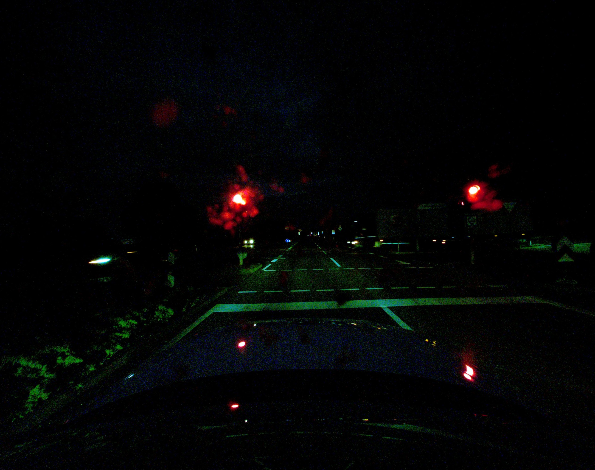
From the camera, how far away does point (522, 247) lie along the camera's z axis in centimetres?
1713

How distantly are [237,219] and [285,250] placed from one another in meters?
12.1

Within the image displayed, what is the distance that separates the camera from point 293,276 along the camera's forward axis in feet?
26.9

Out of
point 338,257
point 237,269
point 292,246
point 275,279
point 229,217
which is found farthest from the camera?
point 292,246

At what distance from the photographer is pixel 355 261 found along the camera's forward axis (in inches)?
484

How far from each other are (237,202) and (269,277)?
430 centimetres

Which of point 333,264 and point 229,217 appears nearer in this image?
point 229,217

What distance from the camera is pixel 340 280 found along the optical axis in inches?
293

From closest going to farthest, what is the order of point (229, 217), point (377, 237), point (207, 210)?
point (229, 217) → point (377, 237) → point (207, 210)

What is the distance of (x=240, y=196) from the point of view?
34.6ft

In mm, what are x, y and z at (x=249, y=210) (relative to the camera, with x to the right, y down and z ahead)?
(-2552, -1127, 10989)

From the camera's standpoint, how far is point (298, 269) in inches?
394

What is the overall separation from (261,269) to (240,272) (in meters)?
1.09

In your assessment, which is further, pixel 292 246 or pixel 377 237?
pixel 292 246

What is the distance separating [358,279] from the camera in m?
7.39

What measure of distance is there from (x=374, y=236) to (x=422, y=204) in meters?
5.41

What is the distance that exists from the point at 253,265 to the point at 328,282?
16.0ft

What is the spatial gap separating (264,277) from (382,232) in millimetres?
16469

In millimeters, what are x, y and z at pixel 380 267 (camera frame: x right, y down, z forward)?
(3611, 1517, 10205)

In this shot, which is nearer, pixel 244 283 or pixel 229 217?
pixel 244 283

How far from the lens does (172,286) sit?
4.54m

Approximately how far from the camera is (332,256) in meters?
15.7

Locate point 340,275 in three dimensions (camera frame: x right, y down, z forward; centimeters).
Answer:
(144, 152, 821)
